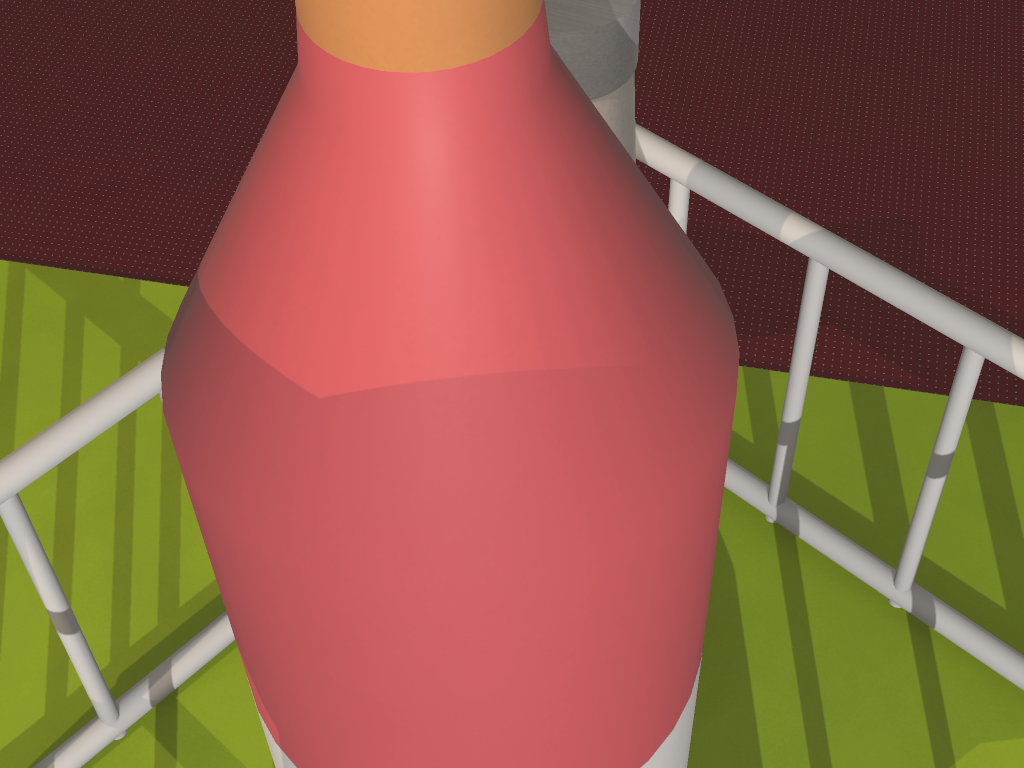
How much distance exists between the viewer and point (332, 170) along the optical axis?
0.182 meters

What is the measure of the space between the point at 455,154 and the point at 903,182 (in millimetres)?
1502

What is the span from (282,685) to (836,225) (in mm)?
1394

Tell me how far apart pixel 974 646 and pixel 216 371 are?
311 millimetres

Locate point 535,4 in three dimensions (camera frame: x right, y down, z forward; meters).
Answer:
(0.003, -0.045, 0.175)

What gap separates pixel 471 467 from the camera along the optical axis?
19.2 cm

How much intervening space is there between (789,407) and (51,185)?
135.3 centimetres

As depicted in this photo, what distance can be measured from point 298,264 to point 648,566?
6.8 cm

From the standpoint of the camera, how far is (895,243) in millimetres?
1544

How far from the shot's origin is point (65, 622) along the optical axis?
39.3cm

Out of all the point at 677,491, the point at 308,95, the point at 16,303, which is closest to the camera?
the point at 308,95

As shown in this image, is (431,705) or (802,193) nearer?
(431,705)

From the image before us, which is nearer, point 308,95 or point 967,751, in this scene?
point 308,95

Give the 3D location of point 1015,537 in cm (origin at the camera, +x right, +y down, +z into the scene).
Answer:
(16.3, 5.0, 48.1)

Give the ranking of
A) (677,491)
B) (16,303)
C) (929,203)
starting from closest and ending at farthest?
(677,491)
(16,303)
(929,203)

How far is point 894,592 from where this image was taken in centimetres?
45.9

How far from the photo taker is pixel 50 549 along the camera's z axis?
488 mm

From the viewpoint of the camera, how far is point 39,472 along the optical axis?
0.353 m

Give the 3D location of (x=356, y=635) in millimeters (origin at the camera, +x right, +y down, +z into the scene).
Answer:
(-22, 36, 212)

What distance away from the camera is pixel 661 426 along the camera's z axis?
20.4 centimetres

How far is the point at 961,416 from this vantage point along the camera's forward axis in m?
0.394

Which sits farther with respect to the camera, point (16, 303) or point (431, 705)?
point (16, 303)

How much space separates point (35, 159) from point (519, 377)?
1.594 metres
